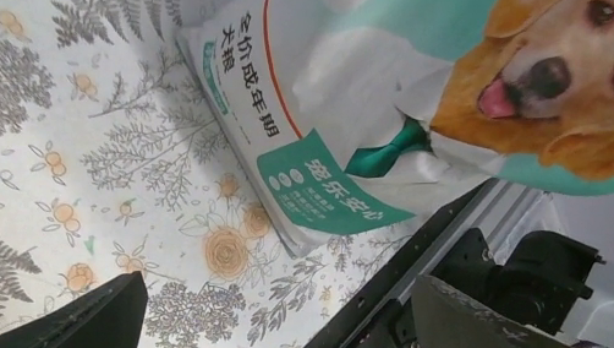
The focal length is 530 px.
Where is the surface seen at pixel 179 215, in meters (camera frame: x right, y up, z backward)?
(-0.098, -0.031, -0.395)

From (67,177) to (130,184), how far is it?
4.4 centimetres

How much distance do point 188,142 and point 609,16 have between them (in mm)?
287

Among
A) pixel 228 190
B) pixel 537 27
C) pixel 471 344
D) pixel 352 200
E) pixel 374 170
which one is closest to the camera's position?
pixel 471 344

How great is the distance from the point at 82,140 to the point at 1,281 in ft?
0.352

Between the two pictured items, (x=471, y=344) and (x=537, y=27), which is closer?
(x=471, y=344)

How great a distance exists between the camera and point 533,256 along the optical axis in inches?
19.08

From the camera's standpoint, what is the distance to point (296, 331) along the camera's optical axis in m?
0.443

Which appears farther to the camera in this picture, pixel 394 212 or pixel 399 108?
pixel 394 212

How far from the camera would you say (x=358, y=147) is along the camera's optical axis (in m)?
0.321

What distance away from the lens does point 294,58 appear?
0.322m

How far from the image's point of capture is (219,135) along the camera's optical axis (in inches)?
17.15

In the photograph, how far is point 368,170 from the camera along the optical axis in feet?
1.065

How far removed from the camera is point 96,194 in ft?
1.171

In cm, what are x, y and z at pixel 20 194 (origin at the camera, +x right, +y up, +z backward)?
(-18.3, -1.3, -32.5)

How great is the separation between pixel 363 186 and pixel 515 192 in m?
0.461

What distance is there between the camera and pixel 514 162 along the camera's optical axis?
290 millimetres

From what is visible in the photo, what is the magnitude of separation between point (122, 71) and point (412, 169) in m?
0.226

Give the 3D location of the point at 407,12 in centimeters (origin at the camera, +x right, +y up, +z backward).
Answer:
(5.3, 8.5, -29.1)

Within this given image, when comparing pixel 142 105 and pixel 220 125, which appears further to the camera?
pixel 220 125

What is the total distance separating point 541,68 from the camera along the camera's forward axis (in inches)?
10.71

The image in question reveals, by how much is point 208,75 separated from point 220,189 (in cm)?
9.0

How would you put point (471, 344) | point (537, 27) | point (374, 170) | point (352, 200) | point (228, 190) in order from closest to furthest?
point (471, 344) < point (537, 27) < point (374, 170) < point (352, 200) < point (228, 190)
